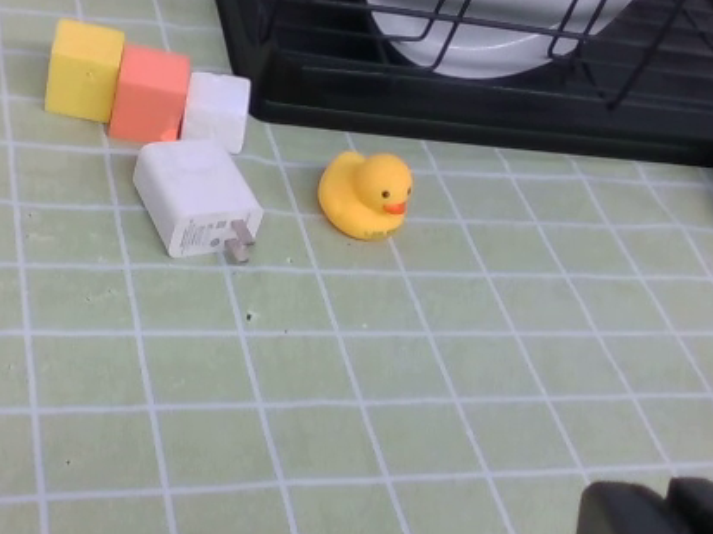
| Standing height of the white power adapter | 27 millimetres |
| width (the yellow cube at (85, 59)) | 34 millimetres |
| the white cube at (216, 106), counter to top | 29 millimetres |
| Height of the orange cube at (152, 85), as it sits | 36 millimetres |
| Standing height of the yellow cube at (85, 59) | 36 millimetres |
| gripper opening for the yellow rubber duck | 48 millimetres |
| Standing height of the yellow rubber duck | 38 millimetres |
